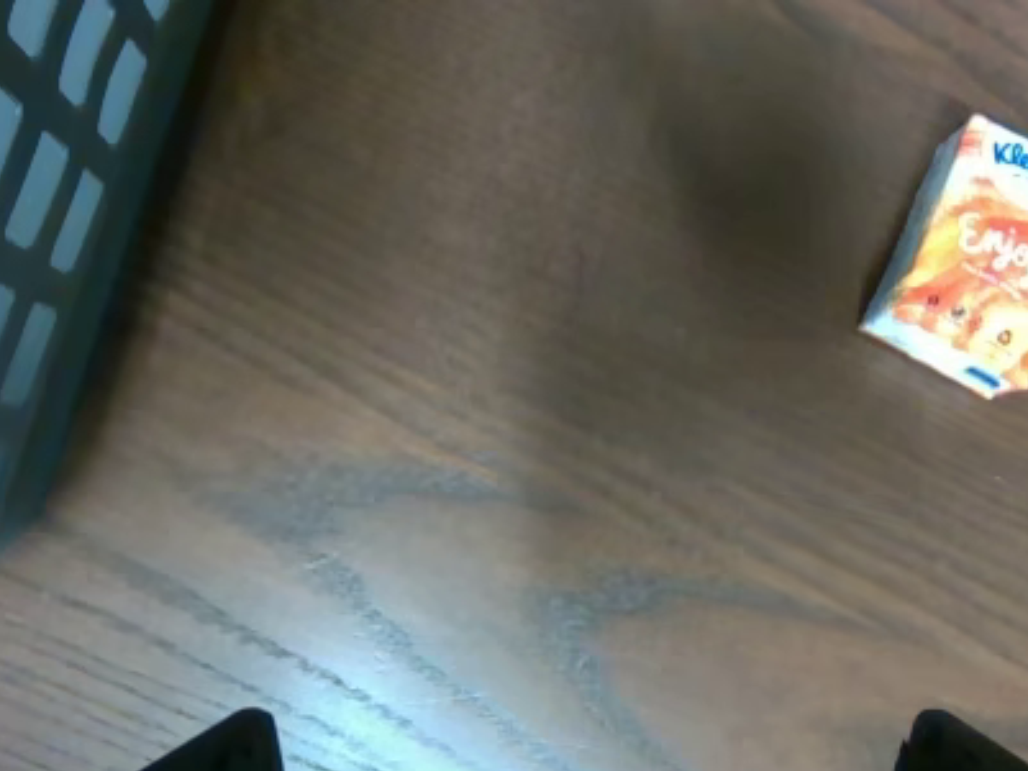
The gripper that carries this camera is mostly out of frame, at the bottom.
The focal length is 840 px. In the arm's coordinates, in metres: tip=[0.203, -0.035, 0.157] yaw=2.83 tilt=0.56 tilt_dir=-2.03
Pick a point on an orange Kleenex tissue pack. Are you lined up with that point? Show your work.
Orange Kleenex tissue pack: pixel (1008, 203)
Where the gripper would land: (532, 619)
Error right in the picture ≈ 0.142 m
Error up in the picture ≈ 0.128 m
Picture right, in the arm's axes = (cos(yaw), sin(yaw)) = (cos(2.83), sin(2.83)) = (-0.952, 0.307)
Picture up, in the arm's axes = (-sin(yaw), cos(yaw)) = (-0.307, -0.952)
Move = error right × picture right + error up × picture up = 0.142 × (-0.952, 0.307) + 0.128 × (-0.307, -0.952) = (-0.174, -0.078) m
Target = tip + move = (0.203, -0.035) + (-0.174, -0.078) = (0.029, -0.113) m
Length of the move = √((-0.174)² + (-0.078)²) = 0.191 m
Lined up (within 0.02 m)? 0.191 ≥ 0.02, so no
